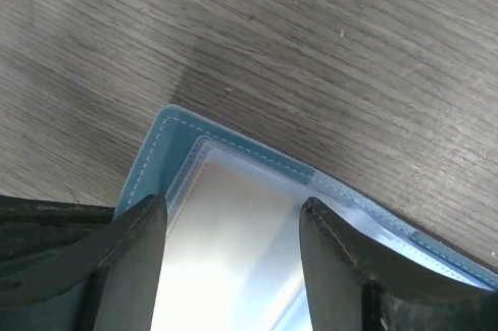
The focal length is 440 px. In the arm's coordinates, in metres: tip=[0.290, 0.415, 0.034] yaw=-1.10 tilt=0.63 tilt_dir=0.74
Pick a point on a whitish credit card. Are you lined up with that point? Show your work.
Whitish credit card: pixel (240, 210)
Going straight down, the gripper lands at: (234, 198)
Gap right in the picture ≈ 0.002 m
Gap up in the picture ≈ -0.005 m
Picture right, in the arm's axes = (cos(yaw), sin(yaw)) = (cos(-1.10), sin(-1.10)) = (0.454, -0.891)
Picture up, in the arm's axes = (-sin(yaw), cos(yaw)) = (0.891, 0.454)
Move = gap right × picture right + gap up × picture up = 0.002 × (0.454, -0.891) + (-0.005) × (0.891, 0.454) = (-0.004, -0.004) m
Goal = tip + move = (0.290, 0.415) + (-0.004, -0.004) = (0.286, 0.411) m
Distance to move = √((-0.004)² + (-0.004)²) = 0.006 m
Lined up (within 0.02 m)? 0.006 < 0.02, so yes
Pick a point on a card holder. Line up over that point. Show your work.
Card holder: pixel (163, 144)
Going straight down, the gripper lands at: (234, 198)
Gap right in the picture ≈ -0.023 m
Gap up in the picture ≈ 0.021 m
Picture right, in the arm's axes = (cos(yaw), sin(yaw)) = (cos(-1.10), sin(-1.10)) = (0.454, -0.891)
Picture up, in the arm's axes = (-sin(yaw), cos(yaw)) = (0.891, 0.454)
Move = gap right × picture right + gap up × picture up = -0.023 × (0.454, -0.891) + 0.021 × (0.891, 0.454) = (0.008, 0.030) m
Goal = tip + move = (0.290, 0.415) + (0.008, 0.030) = (0.298, 0.445) m
Distance to move = √(0.008² + 0.030²) = 0.031 m
Already lined up (within 0.02 m)? 0.031 ≥ 0.02, so no
